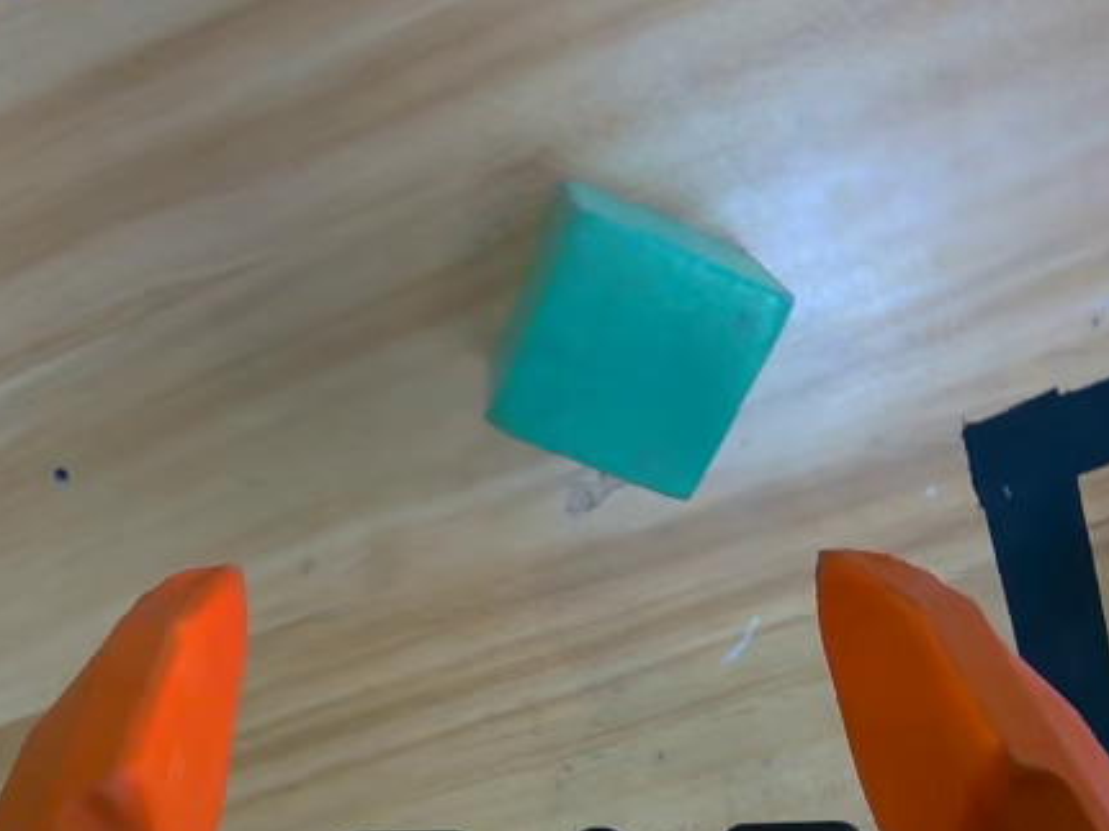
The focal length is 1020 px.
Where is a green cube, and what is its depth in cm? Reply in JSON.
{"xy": [647, 325], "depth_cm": 16.8}
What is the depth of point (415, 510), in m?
0.23
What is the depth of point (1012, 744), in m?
0.10
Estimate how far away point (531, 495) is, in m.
0.23
